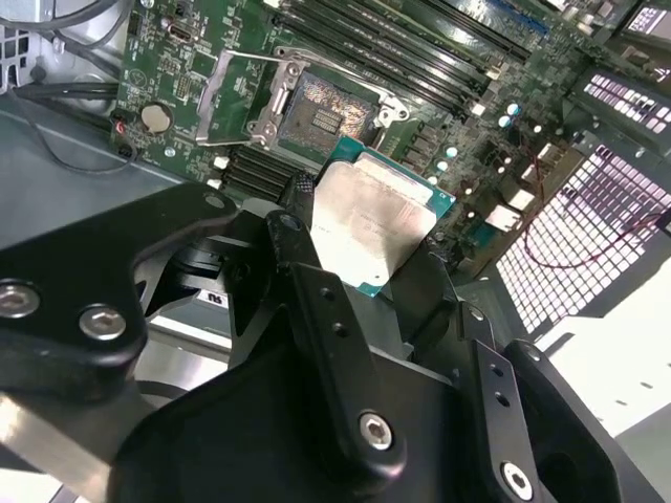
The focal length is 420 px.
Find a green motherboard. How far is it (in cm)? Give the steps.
Position in the image: (241, 91)
Opposite edges: (114, 132), (564, 132)
Size in pixels = 564 − 114 = 450 px
Actual size ≈ 32.4 cm
Depth = focal length × actual size / size in pixels = 420 × 32.4 / 450 = 30.2 cm
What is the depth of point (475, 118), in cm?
28.9
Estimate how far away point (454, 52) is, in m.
0.269
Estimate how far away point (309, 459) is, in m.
0.062
